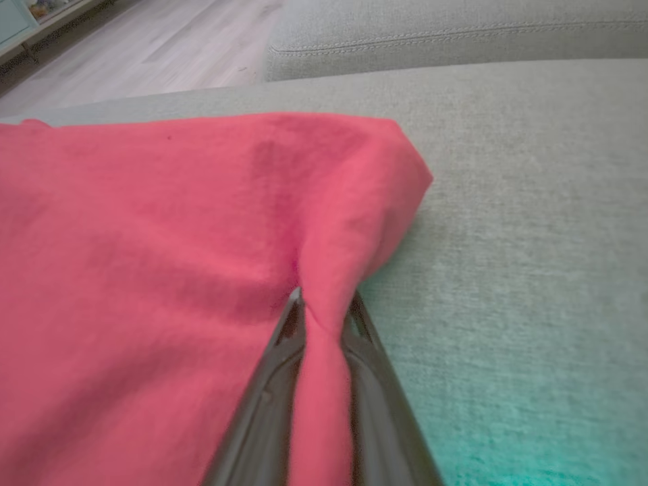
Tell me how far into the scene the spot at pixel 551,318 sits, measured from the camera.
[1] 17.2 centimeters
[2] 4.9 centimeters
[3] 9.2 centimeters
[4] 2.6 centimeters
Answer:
3
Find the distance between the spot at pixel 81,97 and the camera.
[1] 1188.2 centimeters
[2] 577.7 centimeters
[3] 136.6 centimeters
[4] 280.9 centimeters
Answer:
3
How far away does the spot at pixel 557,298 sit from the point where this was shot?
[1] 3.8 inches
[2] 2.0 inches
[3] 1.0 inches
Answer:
1
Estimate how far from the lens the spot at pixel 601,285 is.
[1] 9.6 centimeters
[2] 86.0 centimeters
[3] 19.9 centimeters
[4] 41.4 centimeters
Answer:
1
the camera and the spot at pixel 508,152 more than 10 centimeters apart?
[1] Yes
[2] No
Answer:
1
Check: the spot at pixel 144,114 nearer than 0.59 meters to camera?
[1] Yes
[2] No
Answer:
1
